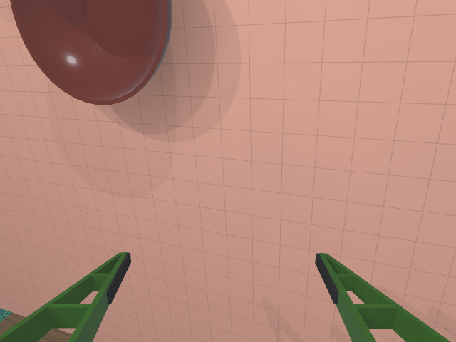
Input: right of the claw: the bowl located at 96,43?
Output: No
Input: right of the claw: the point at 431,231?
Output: Yes
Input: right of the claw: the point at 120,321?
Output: No
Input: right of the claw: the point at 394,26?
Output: Yes
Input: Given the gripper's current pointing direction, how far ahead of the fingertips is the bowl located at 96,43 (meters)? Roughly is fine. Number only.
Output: 0.12
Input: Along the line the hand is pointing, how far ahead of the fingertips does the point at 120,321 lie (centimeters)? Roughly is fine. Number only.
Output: 17
